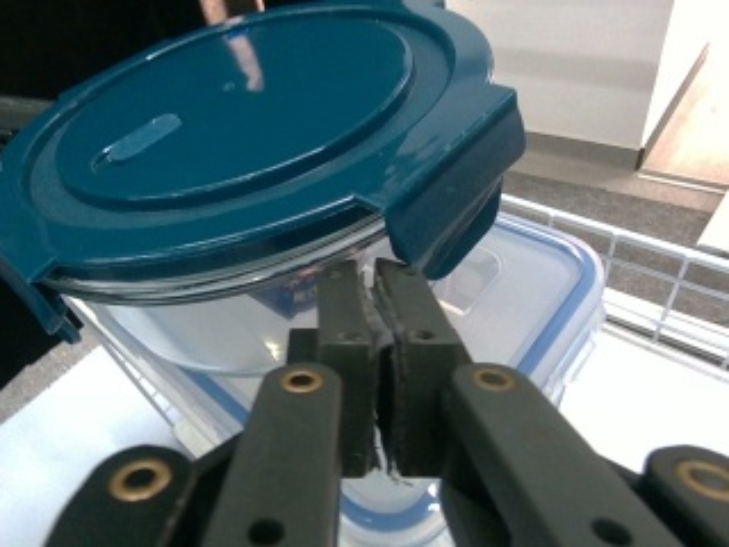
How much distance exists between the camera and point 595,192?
62.76 inches

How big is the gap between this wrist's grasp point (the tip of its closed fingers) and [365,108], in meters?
0.05

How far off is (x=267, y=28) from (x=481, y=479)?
19.0 cm

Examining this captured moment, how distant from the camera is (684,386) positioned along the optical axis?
431 mm

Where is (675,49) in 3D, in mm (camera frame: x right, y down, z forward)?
(905, -657, 1515)

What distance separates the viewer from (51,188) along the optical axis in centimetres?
14.0

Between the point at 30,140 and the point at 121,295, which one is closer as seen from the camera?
the point at 121,295

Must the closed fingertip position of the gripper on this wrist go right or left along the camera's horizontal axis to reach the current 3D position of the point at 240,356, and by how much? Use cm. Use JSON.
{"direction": "left", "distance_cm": 3.9}

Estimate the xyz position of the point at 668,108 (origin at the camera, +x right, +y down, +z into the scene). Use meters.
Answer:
(0.993, -0.542, 1.697)

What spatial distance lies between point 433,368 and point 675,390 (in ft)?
1.43

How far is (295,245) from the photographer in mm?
98

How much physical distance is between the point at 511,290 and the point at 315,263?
89mm

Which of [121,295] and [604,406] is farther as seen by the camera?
[604,406]

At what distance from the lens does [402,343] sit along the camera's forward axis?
0.258ft

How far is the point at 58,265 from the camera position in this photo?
0.10m

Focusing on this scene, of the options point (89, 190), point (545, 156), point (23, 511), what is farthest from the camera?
point (545, 156)

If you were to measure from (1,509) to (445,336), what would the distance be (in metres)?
0.53

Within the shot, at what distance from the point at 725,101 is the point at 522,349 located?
2.10 m

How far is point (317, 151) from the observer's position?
11.3cm

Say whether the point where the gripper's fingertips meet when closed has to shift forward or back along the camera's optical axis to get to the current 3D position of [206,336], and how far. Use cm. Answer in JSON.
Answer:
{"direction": "forward", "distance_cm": 4.4}

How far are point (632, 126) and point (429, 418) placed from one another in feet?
5.82

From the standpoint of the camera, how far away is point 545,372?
0.15 meters

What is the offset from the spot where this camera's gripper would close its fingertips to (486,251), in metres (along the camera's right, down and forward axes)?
(0.044, -0.014, 0.070)

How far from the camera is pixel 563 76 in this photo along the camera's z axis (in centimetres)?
160.6

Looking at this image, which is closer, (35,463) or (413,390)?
(413,390)

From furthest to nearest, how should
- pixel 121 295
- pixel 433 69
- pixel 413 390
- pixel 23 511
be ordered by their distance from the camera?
pixel 23 511 > pixel 433 69 > pixel 121 295 > pixel 413 390

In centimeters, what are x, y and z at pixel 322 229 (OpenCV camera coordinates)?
(-0.8, -0.9, 9.7)
